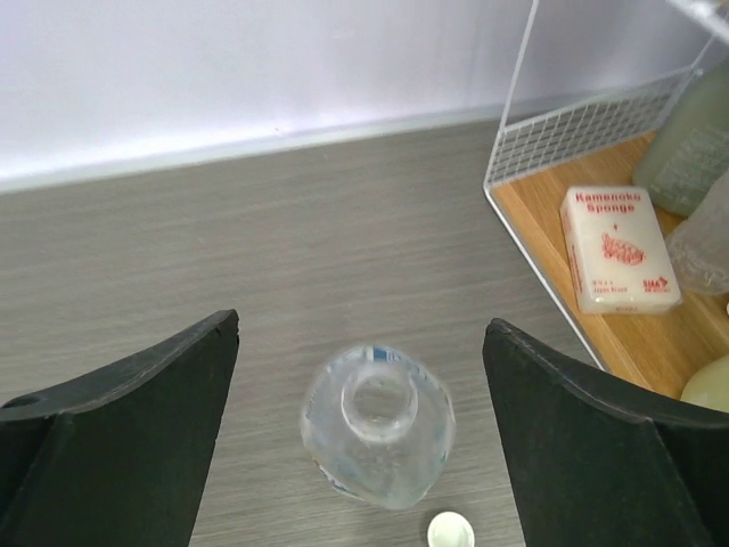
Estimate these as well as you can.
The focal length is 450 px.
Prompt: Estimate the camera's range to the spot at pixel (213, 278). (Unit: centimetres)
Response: 42.3 centimetres

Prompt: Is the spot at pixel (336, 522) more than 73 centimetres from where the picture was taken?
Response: no

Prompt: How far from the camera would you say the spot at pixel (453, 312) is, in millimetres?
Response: 388 millimetres

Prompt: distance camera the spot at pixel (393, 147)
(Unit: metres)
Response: 0.485 metres

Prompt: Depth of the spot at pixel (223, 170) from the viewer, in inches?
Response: 19.2 inches

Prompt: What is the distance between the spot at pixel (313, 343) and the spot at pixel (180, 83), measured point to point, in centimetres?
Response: 30.0 centimetres

